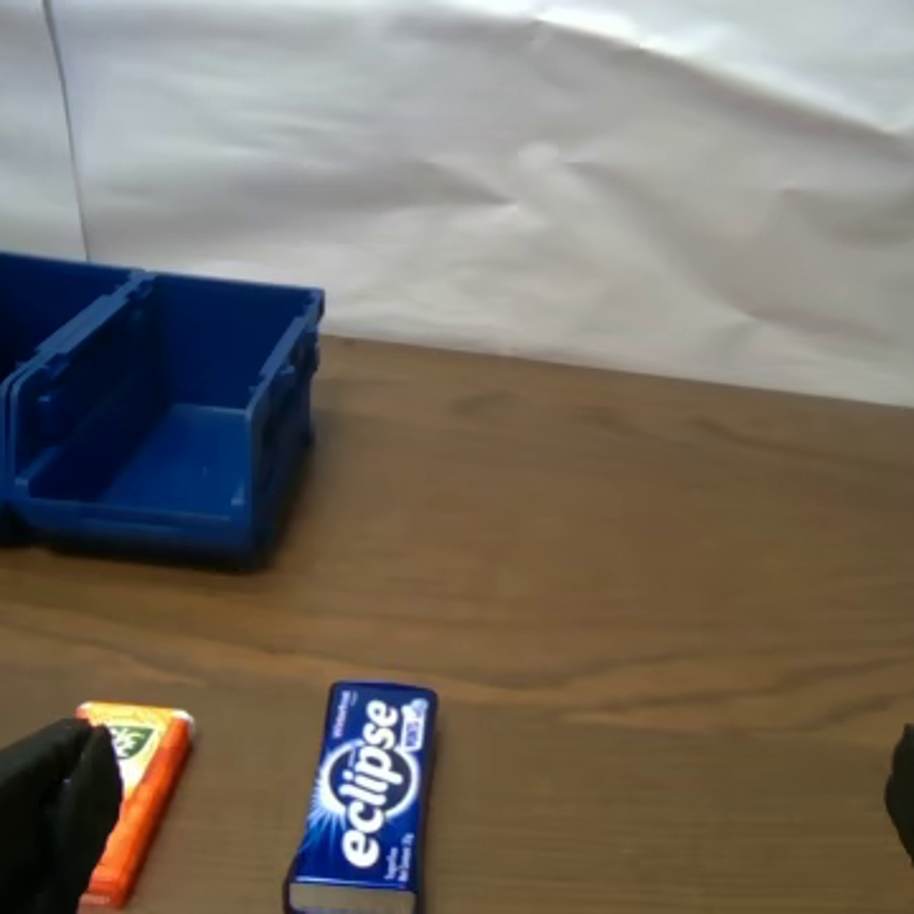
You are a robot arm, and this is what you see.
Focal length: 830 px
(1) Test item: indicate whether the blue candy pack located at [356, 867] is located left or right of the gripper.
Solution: Looks like left.
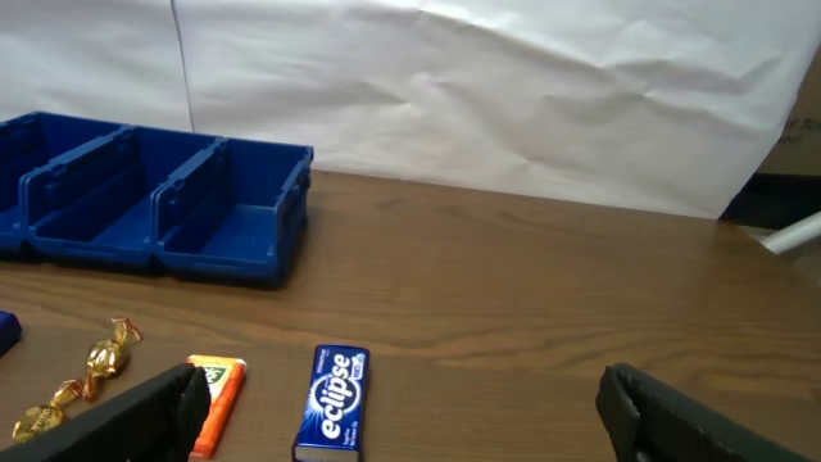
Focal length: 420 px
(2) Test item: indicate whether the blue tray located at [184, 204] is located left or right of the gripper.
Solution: Looks like left.
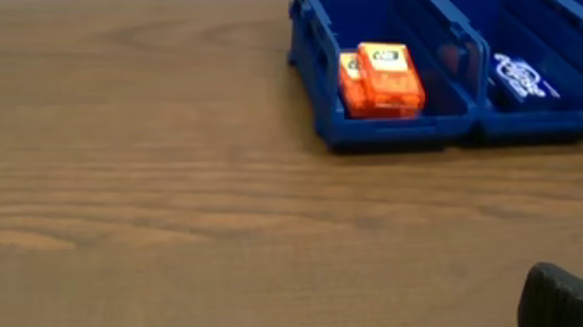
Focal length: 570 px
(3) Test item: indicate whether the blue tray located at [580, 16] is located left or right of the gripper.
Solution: Looks like right.
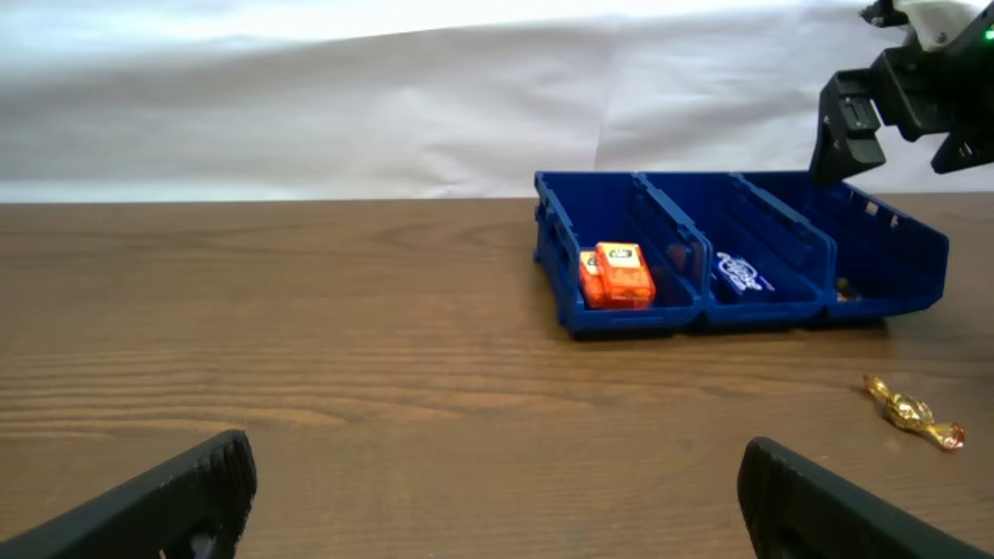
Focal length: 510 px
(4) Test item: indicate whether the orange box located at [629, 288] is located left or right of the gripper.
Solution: Looks like right.
